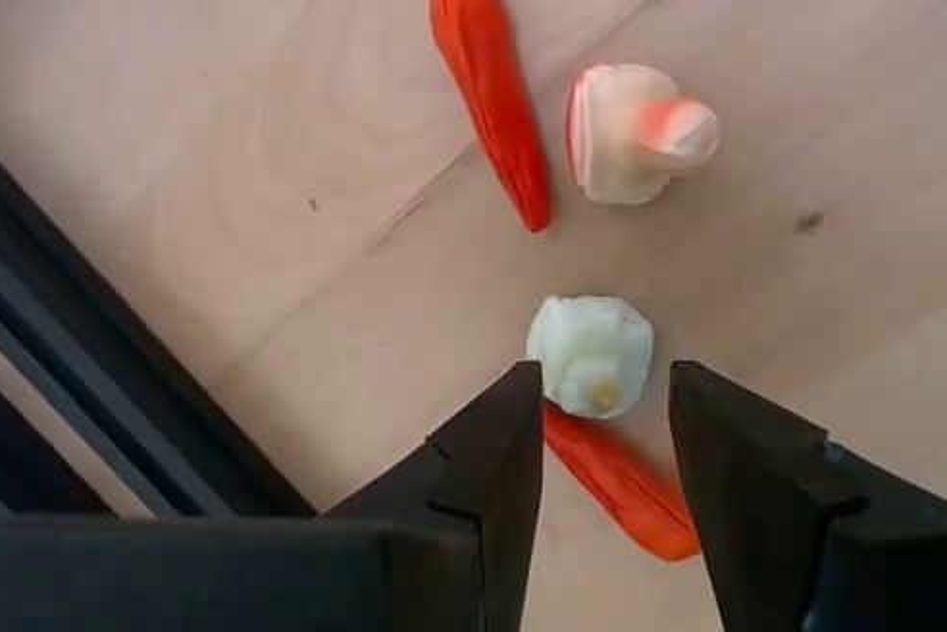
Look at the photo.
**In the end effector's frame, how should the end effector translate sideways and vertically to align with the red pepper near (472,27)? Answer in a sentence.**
It's 2.6 cm to the left and 6.2 cm up in the gripper's frame.

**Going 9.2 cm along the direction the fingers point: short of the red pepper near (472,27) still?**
No

